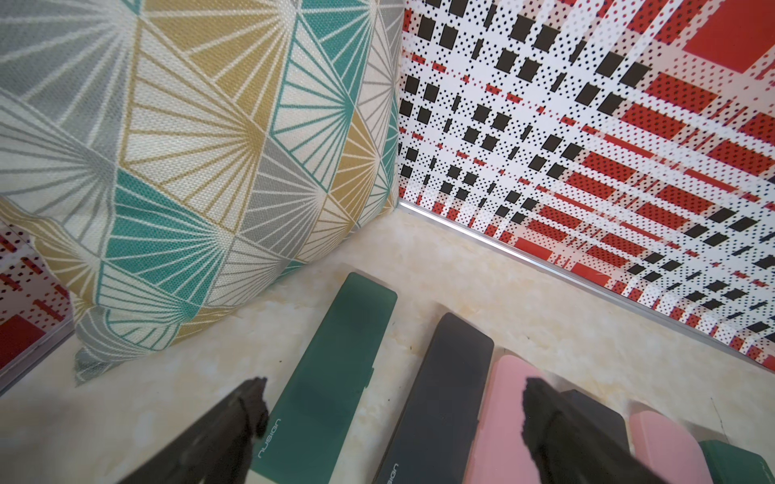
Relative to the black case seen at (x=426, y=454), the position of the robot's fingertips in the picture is higher.
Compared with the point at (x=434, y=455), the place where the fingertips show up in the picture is higher.
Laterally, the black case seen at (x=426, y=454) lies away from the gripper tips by 3.2 cm to the right.
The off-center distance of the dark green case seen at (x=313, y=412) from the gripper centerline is 7.0 cm to the left.
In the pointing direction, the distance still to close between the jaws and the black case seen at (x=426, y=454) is 7.4 cm.
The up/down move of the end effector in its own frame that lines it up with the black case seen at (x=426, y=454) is 18.4 cm down.
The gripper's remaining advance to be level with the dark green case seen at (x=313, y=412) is 9.0 cm.
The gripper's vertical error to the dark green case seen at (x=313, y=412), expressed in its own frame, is 15.3 cm down.
